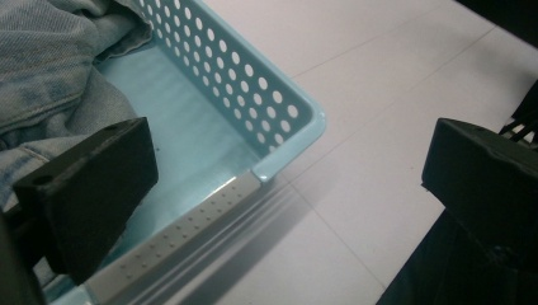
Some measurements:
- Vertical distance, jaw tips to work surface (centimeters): 11.7
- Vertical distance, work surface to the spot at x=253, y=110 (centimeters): 4.0
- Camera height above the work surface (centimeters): 20.1
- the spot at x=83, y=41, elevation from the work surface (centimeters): 7.7
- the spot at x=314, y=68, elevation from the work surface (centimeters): 0.0
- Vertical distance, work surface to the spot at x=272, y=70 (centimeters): 8.2
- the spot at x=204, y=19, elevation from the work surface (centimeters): 7.6
